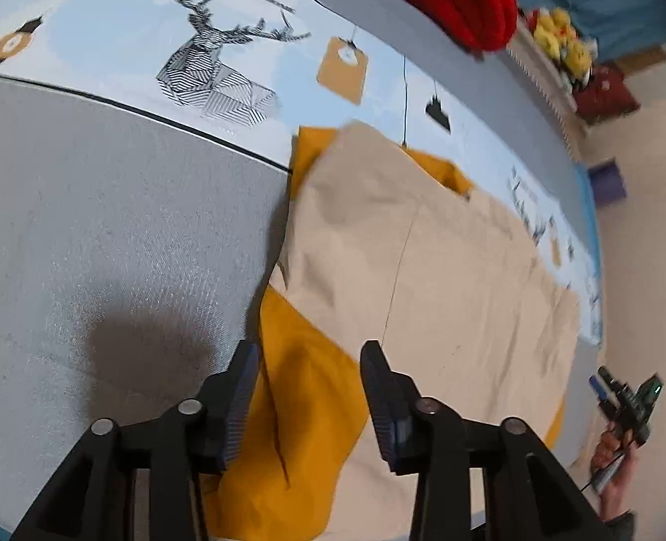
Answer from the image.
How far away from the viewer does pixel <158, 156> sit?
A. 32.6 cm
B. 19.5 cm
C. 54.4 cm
B.
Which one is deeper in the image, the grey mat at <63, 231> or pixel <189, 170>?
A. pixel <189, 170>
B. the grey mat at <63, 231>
A.
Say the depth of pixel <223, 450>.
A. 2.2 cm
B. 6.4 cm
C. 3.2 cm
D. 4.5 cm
B.
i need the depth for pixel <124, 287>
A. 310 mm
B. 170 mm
B.
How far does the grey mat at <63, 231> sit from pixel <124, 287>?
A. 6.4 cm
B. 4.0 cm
A.
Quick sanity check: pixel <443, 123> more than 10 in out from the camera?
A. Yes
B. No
A.
